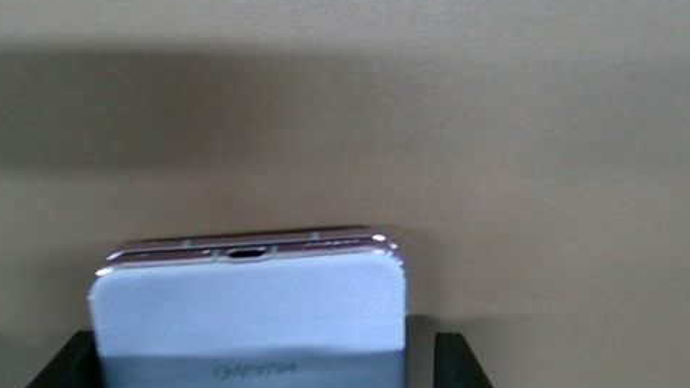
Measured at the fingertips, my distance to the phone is 0.033 m.
